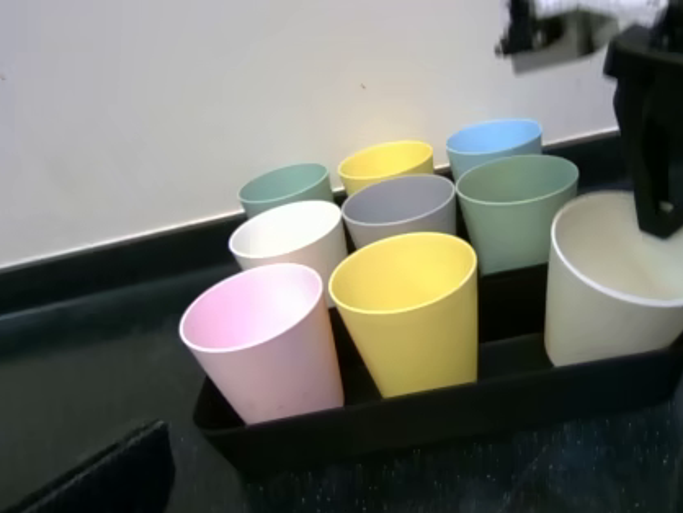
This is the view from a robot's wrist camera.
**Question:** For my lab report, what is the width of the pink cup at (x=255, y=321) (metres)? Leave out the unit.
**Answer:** 0.066

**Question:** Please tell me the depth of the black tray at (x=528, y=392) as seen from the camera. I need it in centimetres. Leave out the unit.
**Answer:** 26.5

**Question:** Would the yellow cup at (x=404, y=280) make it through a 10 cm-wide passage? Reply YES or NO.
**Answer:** YES

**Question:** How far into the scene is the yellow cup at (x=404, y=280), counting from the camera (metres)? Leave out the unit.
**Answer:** 0.305

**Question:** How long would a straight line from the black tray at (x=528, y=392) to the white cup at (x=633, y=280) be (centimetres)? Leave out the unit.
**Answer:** 7.9

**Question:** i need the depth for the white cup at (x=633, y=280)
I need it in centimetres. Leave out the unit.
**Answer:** 27.1

